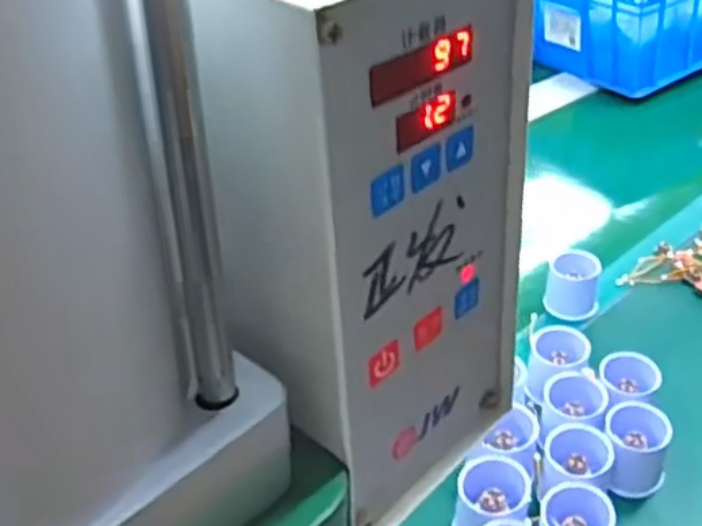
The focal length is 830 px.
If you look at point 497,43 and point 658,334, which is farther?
point 658,334

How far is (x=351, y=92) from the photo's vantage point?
0.634 feet

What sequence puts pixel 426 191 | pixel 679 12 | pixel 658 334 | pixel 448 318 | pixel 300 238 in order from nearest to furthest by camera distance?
pixel 300 238 → pixel 426 191 → pixel 448 318 → pixel 658 334 → pixel 679 12

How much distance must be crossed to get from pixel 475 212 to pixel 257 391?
8.3cm

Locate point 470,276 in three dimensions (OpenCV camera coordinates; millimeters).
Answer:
(39, 4, 269)

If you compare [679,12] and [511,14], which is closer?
[511,14]

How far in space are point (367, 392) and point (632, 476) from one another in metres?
0.452

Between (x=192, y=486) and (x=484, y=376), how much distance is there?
0.125m

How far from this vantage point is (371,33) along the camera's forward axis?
0.629ft

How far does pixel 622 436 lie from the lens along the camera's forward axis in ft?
2.159

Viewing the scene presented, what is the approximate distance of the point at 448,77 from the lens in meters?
0.221

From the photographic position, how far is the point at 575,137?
1395 millimetres

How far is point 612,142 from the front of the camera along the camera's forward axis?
1.379 meters

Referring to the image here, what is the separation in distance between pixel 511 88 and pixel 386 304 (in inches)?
2.93

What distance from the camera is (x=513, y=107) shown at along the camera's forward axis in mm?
248

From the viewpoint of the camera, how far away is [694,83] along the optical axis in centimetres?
147.4

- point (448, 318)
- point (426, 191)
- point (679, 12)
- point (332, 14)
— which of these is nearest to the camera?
point (332, 14)

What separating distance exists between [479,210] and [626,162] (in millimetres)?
1220

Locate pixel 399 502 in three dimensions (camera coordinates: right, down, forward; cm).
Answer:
(1.8, 7.9, 28.9)

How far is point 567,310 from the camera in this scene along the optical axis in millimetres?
829

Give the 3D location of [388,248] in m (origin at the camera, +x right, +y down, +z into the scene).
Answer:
(0.011, -0.004, 0.233)

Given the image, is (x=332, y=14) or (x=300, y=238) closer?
(x=332, y=14)

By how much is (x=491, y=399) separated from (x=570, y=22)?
3.506 ft
